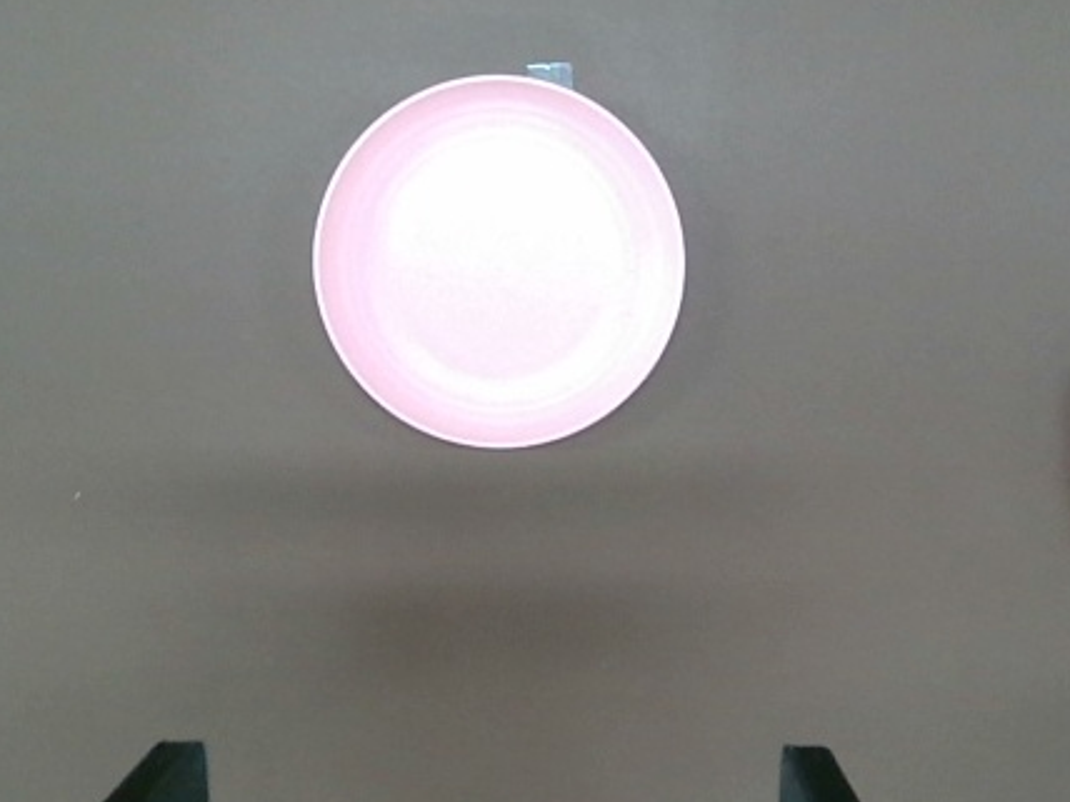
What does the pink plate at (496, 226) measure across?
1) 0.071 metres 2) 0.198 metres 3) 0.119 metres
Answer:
2)
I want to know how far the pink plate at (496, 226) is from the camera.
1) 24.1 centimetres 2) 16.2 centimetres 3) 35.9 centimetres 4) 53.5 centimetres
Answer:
4)
